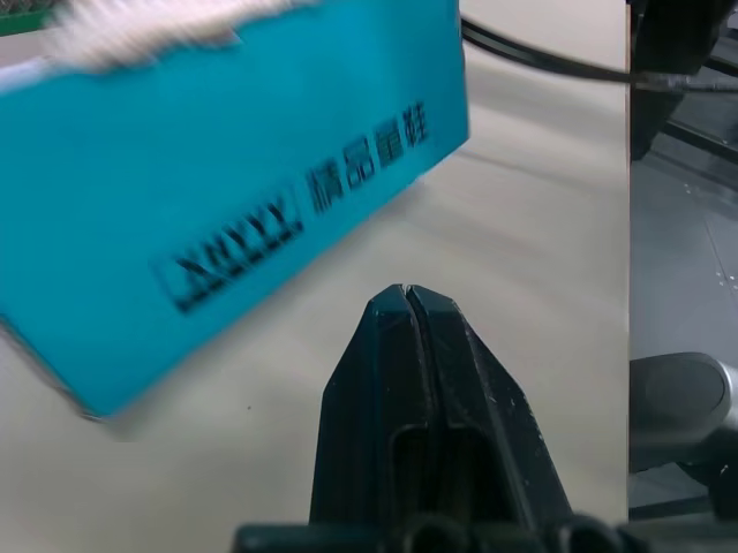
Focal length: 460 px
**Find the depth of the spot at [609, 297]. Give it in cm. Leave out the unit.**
24.4

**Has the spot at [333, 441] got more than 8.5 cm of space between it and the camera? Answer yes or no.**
no

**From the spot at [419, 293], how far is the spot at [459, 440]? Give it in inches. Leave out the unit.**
1.2

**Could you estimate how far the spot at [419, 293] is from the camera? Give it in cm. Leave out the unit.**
8.6

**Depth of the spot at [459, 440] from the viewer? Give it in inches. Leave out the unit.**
2.4

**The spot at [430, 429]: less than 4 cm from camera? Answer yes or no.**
no

